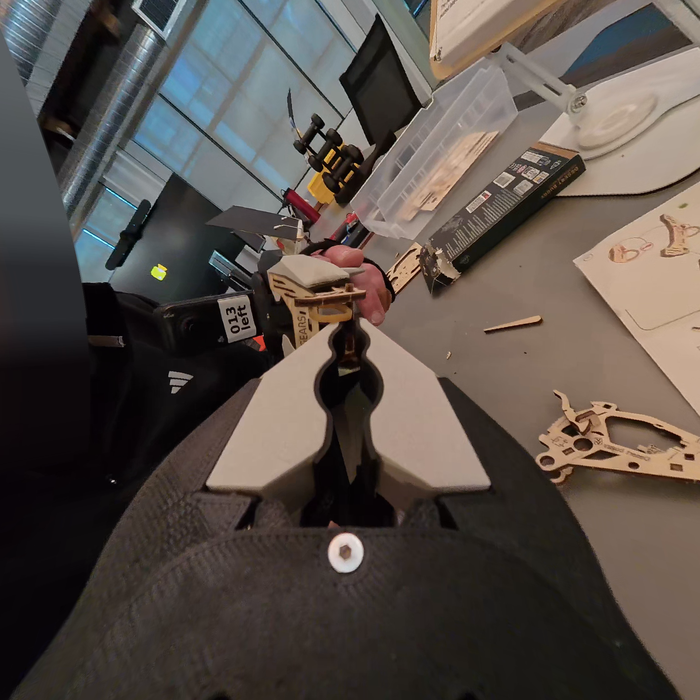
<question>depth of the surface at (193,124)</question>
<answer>approx. 416.3 cm</answer>
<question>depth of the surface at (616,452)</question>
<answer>approx. 16.7 cm</answer>
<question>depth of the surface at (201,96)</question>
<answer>approx. 406.1 cm</answer>
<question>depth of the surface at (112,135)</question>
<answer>approx. 349.6 cm</answer>
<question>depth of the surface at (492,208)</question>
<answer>approx. 36.2 cm</answer>
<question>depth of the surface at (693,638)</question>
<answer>approx. 12.6 cm</answer>
